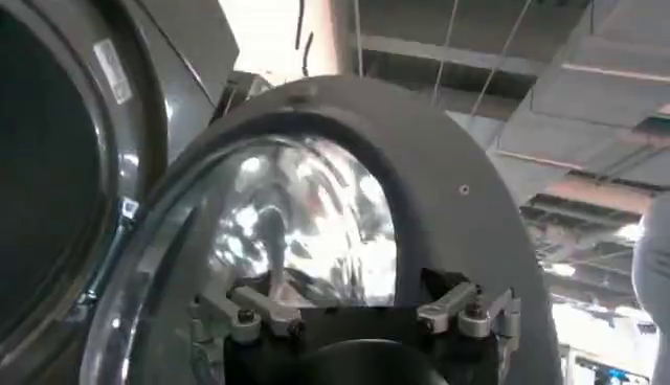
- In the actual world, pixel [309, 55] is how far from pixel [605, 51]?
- 2.72 m
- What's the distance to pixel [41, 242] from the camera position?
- 0.44 m
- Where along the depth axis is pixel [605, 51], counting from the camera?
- 3.10 m
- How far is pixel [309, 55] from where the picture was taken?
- 3.42 m
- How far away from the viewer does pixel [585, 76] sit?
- 3.42 m
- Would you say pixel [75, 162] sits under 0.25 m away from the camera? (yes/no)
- no
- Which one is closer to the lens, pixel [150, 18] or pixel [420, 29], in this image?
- pixel [150, 18]
